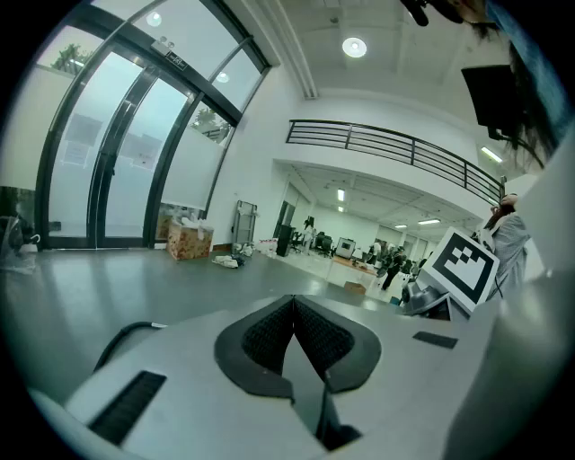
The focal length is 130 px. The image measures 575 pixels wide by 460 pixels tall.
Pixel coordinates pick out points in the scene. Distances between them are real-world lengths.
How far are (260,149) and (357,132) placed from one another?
2.271 metres

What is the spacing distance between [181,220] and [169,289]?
1.130 metres

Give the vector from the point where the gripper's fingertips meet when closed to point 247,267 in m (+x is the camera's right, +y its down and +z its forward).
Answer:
(-0.754, 0.574, 2.144)

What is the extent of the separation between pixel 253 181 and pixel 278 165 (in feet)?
3.408

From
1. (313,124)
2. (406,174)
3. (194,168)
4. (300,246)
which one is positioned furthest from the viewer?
(300,246)

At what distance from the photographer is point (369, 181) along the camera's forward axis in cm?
322.2

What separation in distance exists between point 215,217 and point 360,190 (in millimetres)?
3954

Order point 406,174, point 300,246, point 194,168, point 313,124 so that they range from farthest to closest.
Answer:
1. point 300,246
2. point 313,124
3. point 406,174
4. point 194,168

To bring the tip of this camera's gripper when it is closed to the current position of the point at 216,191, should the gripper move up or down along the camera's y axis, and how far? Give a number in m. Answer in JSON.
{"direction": "up", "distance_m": 0.781}

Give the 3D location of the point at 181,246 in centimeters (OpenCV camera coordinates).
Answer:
(-151.1, 21.4, 157.6)

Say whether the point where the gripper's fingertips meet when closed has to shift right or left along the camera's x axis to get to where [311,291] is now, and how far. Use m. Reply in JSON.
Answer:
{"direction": "right", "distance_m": 0.321}

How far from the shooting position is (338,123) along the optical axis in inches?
107.12

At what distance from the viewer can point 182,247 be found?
160.6 centimetres

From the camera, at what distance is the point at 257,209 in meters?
3.310

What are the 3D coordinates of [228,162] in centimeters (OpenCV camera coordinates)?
(-112.9, -125.8, 220.1)

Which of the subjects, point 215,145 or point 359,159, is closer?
point 215,145

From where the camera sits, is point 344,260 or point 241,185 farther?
point 344,260

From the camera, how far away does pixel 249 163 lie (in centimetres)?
256.6

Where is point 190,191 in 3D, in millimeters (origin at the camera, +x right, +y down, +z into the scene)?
(-1656, -648, 1899)

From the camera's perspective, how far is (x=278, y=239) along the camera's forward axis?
4577 mm

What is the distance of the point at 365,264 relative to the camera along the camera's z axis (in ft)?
9.467

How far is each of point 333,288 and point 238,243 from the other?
2.054 metres

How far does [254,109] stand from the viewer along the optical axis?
6.825 feet

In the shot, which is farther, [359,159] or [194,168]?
[359,159]

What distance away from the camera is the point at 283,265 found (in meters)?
2.965

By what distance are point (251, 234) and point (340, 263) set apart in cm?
207.2

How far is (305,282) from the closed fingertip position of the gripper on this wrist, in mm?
2422
